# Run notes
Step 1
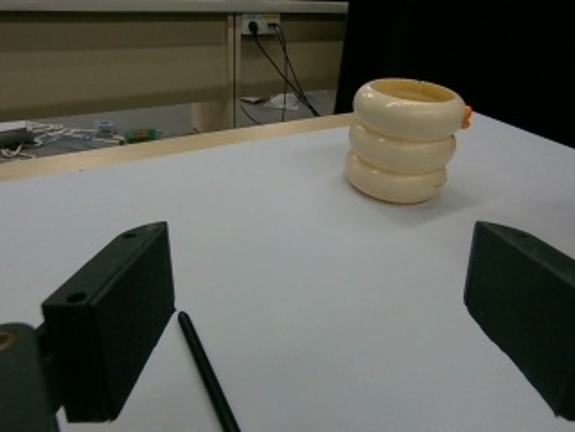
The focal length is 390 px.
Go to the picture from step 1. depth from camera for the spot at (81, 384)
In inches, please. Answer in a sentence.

The distance between the lens and the spot at (81, 384) is 2.6 inches.

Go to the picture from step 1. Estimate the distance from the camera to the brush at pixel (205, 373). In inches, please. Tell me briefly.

The depth of the brush at pixel (205, 373) is 8.2 inches.

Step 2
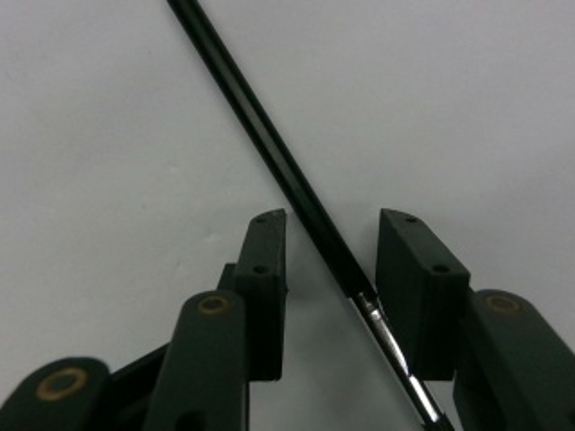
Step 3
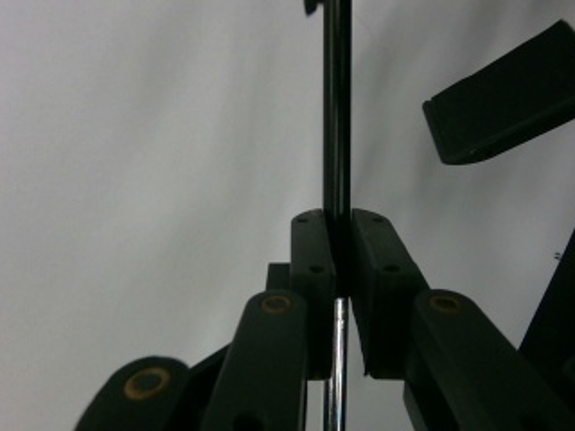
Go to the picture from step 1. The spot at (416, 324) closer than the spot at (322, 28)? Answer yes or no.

Yes

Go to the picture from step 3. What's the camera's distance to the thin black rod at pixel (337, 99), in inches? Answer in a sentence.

From the lens, the thin black rod at pixel (337, 99) is about 3.5 inches away.

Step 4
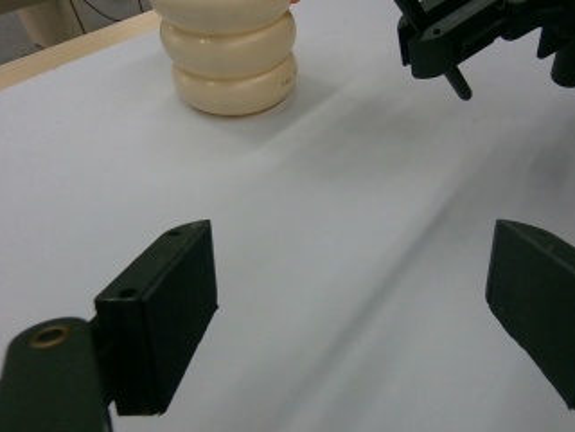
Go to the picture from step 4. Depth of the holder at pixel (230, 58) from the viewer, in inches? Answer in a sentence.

The holder at pixel (230, 58) appears at a camera distance of 10.7 inches.

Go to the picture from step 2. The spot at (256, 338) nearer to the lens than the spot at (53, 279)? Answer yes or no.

Yes

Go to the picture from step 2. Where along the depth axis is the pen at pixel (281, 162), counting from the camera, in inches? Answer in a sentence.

The camera is separated from the pen at pixel (281, 162) by 4.3 inches.

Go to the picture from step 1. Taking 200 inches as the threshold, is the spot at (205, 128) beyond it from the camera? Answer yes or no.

No

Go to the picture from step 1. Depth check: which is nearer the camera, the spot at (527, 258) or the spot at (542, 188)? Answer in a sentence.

Between the spot at (527, 258) and the spot at (542, 188), the lens is nearest to the spot at (527, 258).

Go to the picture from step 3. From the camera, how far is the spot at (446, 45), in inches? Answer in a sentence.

The camera is separated from the spot at (446, 45) by 6.0 inches.

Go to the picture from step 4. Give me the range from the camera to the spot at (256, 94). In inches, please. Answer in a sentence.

The estimated depth of the spot at (256, 94) from the camera is 11.7 inches.

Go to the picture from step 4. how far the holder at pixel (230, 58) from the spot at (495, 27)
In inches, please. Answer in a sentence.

In the real scene, the holder at pixel (230, 58) and the spot at (495, 27) are separated by 6.8 inches, point to point.

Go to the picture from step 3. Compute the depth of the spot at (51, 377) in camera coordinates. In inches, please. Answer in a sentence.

Seen from the camera, the spot at (51, 377) lies at a depth of 6.2 inches.

